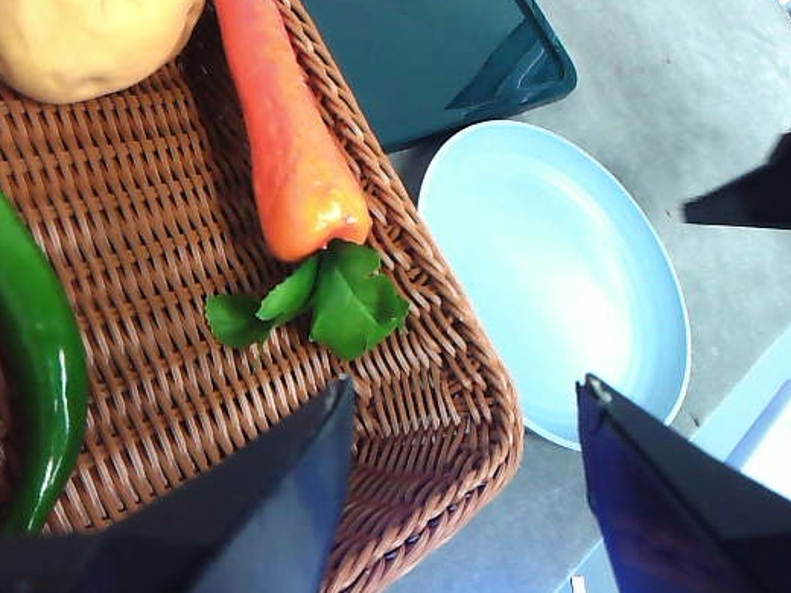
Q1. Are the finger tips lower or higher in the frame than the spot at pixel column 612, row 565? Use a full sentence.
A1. In the frame, the finger tips appear higher than the spot at pixel column 612, row 565.

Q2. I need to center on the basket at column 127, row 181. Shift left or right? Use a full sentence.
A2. The lateral correction needed for the basket is to the left.

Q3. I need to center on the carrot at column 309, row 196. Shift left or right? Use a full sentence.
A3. The lateral correction needed for the carrot is to the left.

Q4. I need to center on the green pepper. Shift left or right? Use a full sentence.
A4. The lateral correction needed for the green pepper is to the left.

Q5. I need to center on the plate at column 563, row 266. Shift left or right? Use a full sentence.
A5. The lateral correction needed for the plate is to the right.

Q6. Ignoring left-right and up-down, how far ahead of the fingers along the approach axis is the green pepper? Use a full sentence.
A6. Along where the gripper points, the separation between its tips and the green pepper is 8.4 cm.

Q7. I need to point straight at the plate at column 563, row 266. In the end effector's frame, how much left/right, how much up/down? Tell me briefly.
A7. It's 5.9 cm to the right and 8.0 cm down.

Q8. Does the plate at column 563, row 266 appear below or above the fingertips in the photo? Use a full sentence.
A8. In the photo, the plate at column 563, row 266 is above the fingertips.

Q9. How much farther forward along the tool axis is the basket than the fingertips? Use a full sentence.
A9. The gripper's remaining advance to be level with the basket is 15.5 cm.

